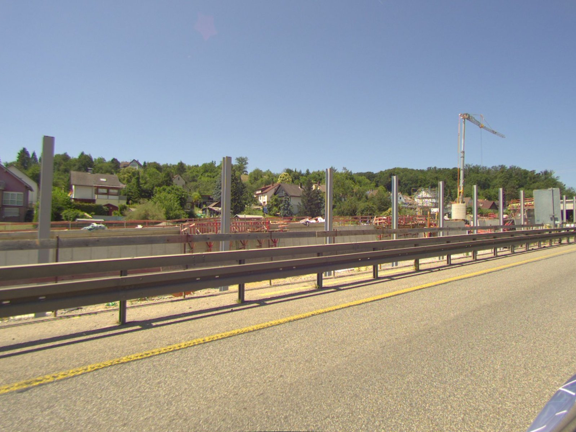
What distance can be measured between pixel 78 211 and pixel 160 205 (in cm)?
1516

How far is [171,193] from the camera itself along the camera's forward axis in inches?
2888

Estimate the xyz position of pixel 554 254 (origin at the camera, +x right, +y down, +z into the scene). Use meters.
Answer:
(10.49, 1.45, 14.20)

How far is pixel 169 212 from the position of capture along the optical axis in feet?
219

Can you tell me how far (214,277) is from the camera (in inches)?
1353

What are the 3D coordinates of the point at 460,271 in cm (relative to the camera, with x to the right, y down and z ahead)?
(462, 144, 968)

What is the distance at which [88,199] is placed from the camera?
254 ft

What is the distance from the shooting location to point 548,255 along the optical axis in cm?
1376

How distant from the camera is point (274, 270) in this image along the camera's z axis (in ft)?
127

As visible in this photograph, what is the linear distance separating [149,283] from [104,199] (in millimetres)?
57370

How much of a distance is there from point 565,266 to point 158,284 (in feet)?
93.1

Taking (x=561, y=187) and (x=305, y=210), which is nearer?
(x=561, y=187)

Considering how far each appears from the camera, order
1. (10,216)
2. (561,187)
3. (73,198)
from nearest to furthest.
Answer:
(561,187) → (10,216) → (73,198)

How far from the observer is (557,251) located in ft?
50.3

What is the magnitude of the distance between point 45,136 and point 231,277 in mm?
28261

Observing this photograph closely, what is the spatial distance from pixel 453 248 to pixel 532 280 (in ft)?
9.06

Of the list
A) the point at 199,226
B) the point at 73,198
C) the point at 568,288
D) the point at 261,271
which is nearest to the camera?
the point at 568,288

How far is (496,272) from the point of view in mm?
9608

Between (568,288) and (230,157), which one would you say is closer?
(568,288)

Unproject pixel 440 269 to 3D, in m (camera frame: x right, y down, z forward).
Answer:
(4.28, 1.45, 10.15)

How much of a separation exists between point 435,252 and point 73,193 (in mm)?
85914

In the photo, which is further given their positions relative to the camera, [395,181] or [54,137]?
[395,181]

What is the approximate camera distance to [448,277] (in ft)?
29.1
